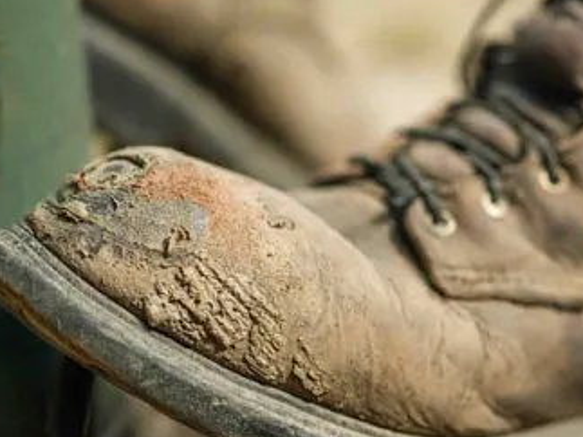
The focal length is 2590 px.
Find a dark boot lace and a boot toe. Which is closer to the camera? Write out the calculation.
Dark boot lace: pixel (524, 111), depth ≈ 105.3 cm
Boot toe: pixel (185, 253), depth ≈ 92.0 cm
Comparison: 92.0 < 105.3
Closer to the camera: boot toe
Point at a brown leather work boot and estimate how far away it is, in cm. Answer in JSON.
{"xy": [497, 213], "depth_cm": 101.9}
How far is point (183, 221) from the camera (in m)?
0.93
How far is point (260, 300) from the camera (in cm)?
92.6
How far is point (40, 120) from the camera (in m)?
0.99
